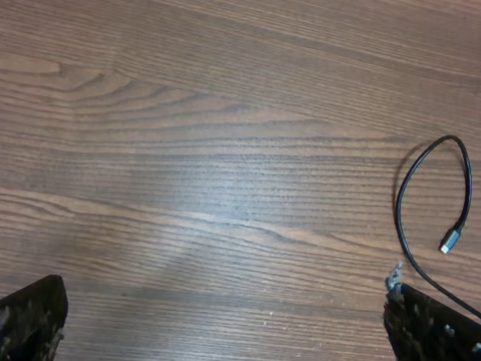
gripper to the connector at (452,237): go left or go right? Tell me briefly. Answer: Hmm, right.
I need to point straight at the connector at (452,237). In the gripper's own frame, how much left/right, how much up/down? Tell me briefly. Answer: The gripper should go 24.7 centimeters right and 14.3 centimeters down.
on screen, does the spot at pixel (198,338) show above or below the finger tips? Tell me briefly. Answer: The spot at pixel (198,338) appears below the finger tips in the image.
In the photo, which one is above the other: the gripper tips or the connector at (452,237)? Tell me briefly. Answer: In the photo, the connector at (452,237) is above the gripper tips.
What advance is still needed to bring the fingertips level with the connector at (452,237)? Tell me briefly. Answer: About 22.6 centimeters.
